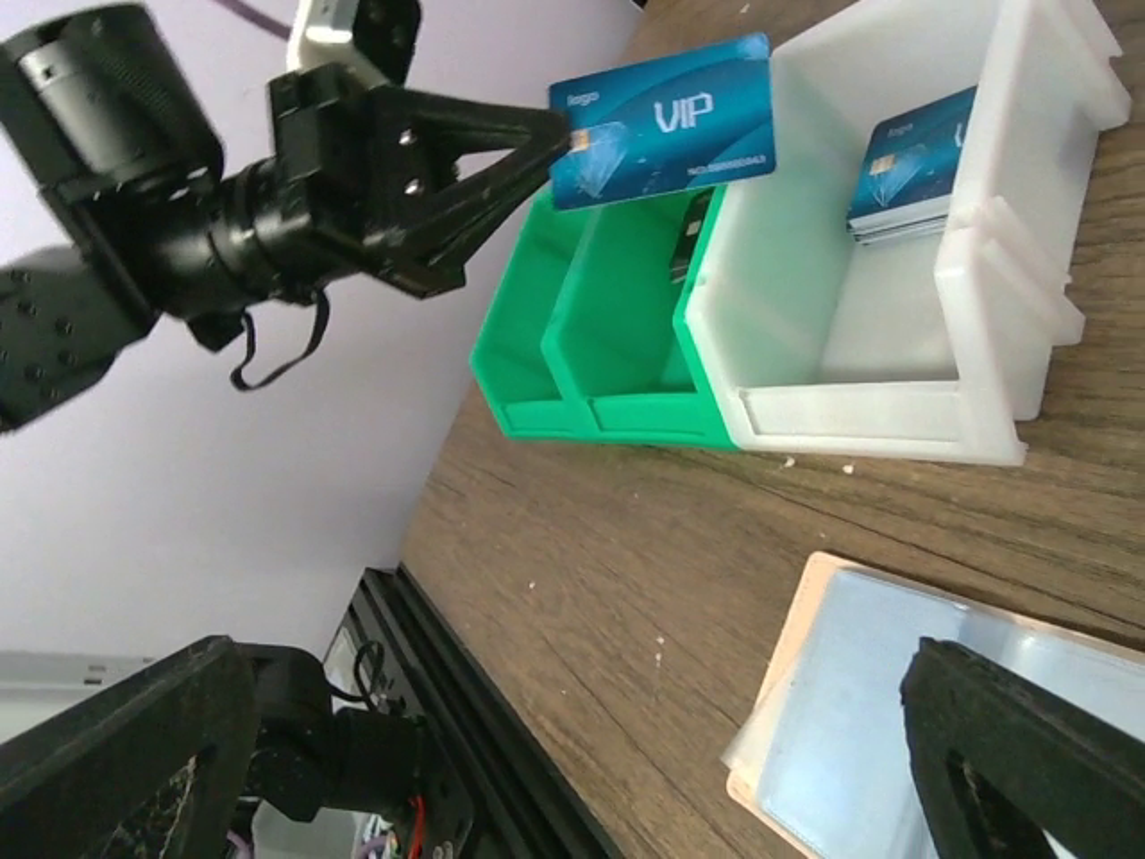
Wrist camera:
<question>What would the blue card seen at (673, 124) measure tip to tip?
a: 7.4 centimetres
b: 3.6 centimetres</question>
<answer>a</answer>
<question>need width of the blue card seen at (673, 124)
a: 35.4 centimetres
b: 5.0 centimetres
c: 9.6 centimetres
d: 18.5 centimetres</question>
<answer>b</answer>
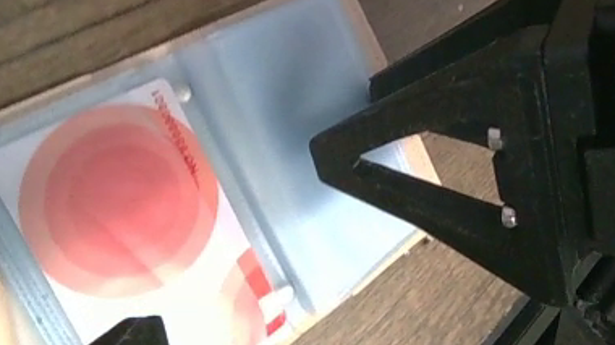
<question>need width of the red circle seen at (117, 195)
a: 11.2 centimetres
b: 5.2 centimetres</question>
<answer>b</answer>
